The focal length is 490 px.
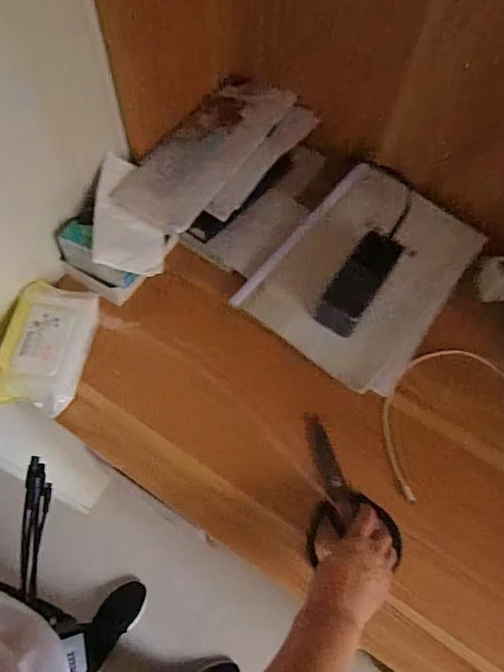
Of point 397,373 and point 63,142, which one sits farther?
point 397,373

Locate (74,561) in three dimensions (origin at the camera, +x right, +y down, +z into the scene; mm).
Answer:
(-475, 604, 1197)

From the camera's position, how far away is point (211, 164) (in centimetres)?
71.2

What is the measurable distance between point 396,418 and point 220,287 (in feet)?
1.001

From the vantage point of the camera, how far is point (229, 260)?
0.752 metres

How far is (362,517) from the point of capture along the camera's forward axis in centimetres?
52.5

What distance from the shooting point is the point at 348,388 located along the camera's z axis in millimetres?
651

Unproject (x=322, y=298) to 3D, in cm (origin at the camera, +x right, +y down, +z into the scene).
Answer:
(8.8, -3.9, 65.5)

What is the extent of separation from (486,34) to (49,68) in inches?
19.38

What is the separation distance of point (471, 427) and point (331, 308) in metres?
0.231

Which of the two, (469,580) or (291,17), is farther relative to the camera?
(291,17)

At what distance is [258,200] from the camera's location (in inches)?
30.41

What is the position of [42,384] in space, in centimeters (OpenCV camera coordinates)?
(-26.3, 6.6, 59.7)

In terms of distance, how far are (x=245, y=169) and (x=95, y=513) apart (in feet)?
3.272

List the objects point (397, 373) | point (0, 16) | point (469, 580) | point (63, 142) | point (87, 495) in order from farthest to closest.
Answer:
1. point (87, 495)
2. point (397, 373)
3. point (63, 142)
4. point (469, 580)
5. point (0, 16)

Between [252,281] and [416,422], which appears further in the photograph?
[252,281]

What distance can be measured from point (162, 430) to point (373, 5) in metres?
0.553

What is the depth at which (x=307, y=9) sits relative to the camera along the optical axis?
0.642 meters

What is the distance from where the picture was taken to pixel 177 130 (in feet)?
2.464

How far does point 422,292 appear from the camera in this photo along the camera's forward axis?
717 mm

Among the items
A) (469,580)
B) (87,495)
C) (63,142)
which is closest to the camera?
(469,580)

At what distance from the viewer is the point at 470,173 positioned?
0.732 metres

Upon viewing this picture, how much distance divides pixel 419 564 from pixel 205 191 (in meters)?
0.539
